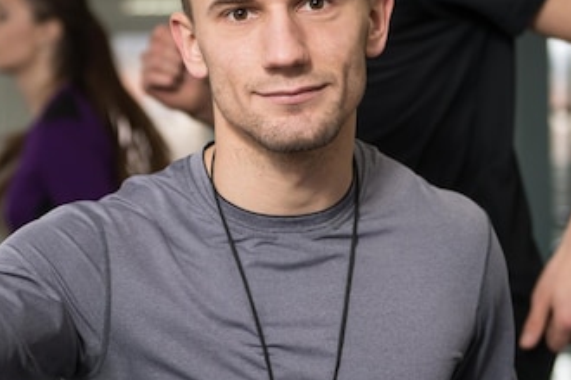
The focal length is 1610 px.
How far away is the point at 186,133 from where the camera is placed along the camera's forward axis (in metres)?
16.2

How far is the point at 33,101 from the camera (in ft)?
11.5

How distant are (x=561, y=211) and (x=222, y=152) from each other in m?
8.47

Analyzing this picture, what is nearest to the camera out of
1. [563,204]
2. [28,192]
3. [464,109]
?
[464,109]

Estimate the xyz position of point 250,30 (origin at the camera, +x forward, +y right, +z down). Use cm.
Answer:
(128, -3, -13)

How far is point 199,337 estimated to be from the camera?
4.10 ft

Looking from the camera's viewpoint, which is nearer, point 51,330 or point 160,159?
point 51,330

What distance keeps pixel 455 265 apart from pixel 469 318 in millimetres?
45

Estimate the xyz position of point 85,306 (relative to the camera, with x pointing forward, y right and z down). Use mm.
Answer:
(1233, -154, 90)

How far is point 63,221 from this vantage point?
126 centimetres

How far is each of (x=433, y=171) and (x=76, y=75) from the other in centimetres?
171

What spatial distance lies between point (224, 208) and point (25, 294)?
0.20 meters

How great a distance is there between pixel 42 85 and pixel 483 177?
1817 mm

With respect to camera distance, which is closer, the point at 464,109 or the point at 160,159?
the point at 464,109

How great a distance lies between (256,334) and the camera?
1254 mm

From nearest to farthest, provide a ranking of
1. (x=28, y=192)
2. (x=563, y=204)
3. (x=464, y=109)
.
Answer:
(x=464, y=109), (x=28, y=192), (x=563, y=204)

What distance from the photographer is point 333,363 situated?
1.26 metres

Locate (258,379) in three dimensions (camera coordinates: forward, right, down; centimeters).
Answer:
(125, -2, 15)

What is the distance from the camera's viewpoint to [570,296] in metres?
1.72

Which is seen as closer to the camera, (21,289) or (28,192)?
(21,289)

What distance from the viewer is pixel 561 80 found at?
46.6 feet

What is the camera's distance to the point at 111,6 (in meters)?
16.6

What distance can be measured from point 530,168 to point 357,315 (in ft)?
11.4
